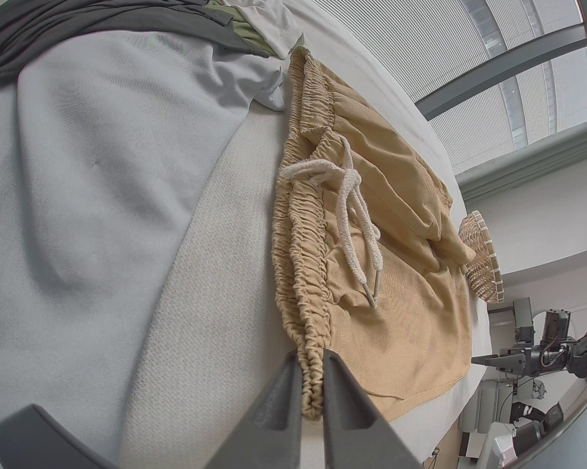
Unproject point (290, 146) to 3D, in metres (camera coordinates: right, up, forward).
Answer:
(-0.002, 0.063, 0.140)

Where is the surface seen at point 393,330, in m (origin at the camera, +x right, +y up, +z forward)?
(0.089, -0.086, 0.157)

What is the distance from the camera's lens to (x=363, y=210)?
0.460 ft

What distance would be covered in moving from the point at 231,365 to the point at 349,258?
92mm

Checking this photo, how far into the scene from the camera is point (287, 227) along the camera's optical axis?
0.393 ft

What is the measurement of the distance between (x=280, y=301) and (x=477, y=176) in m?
1.978

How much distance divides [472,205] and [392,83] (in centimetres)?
158.0

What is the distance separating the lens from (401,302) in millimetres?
177

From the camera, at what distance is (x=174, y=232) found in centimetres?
8.9

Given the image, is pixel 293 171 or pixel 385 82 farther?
pixel 385 82

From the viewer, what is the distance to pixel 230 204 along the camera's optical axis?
0.119 metres

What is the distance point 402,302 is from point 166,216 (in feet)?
0.685

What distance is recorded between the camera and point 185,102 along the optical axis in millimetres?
98

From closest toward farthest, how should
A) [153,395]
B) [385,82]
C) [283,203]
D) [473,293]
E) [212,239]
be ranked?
[153,395] → [212,239] → [283,203] → [473,293] → [385,82]

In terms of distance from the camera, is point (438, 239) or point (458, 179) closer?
point (438, 239)

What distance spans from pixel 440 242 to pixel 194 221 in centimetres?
27.2

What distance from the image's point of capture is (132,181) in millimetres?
76

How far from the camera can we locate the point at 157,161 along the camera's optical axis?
8.7 centimetres

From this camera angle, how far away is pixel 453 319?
0.235 meters

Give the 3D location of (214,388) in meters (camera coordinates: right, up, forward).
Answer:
(-0.040, -0.074, 0.079)

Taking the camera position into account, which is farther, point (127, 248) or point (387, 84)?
point (387, 84)

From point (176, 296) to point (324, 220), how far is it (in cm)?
9.6

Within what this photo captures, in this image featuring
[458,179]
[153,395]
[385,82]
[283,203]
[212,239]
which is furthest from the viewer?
[458,179]
